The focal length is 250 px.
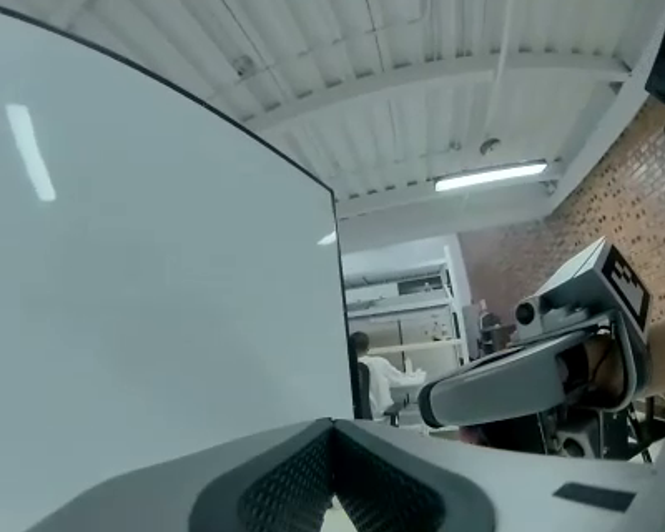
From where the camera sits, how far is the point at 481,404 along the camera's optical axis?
0.343 feet

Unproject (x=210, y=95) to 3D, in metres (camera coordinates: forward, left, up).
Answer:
(1.592, 0.901, 1.288)

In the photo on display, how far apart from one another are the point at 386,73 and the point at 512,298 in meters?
4.77

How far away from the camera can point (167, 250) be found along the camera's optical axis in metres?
0.40

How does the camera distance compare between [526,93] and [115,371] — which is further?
[526,93]

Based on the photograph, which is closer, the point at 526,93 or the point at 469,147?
the point at 526,93

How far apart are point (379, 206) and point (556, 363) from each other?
10.484ft

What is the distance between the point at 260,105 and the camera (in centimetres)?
177.1

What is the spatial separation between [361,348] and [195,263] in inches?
68.11

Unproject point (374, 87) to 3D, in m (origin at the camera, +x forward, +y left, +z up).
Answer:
(1.573, -0.296, 1.262)

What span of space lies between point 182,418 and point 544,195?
4.26 m

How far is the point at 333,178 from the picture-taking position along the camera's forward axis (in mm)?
2790

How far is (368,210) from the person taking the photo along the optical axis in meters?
3.19

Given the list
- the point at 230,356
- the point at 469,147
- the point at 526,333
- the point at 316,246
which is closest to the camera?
the point at 526,333

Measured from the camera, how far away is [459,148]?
2.38 m

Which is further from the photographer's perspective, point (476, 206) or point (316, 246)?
point (476, 206)

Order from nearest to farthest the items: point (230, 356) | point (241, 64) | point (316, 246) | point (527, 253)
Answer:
point (230, 356)
point (316, 246)
point (241, 64)
point (527, 253)

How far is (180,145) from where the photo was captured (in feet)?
1.52

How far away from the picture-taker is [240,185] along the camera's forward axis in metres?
0.58

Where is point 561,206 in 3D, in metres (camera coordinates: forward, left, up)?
(2.615, -2.989, 0.828)

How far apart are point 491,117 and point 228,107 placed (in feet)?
7.47

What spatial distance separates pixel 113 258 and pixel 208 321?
0.638 ft

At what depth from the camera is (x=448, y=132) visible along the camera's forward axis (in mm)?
2161
